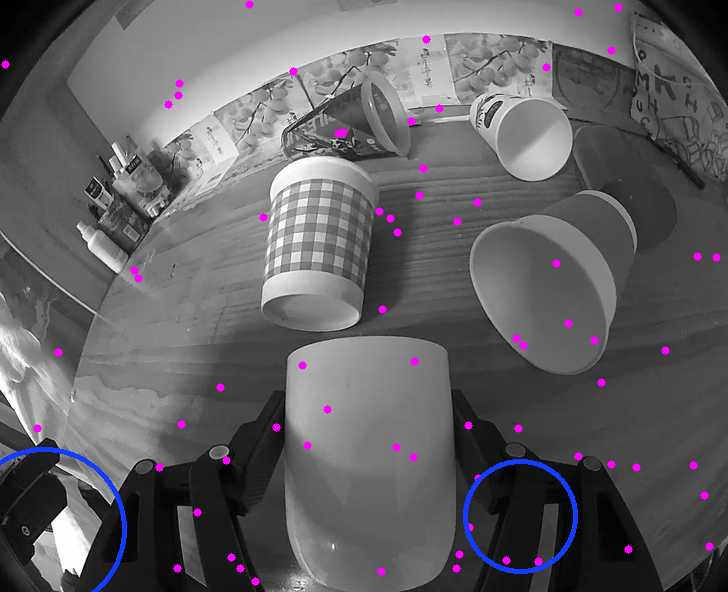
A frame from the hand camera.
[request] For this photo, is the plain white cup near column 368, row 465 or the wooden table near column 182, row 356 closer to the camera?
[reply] plain white cup
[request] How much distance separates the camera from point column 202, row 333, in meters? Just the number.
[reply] 0.201
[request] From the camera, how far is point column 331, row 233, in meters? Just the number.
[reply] 0.129
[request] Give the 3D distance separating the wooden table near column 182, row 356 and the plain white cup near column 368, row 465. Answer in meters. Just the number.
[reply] 0.199
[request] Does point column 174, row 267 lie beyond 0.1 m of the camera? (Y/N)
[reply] Y
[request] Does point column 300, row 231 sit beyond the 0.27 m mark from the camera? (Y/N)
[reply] N
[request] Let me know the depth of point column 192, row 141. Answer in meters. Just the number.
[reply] 0.352
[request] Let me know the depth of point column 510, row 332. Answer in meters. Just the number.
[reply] 0.128
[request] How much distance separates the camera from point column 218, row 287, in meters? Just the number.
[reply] 0.221
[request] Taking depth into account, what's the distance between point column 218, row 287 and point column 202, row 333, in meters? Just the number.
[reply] 0.044
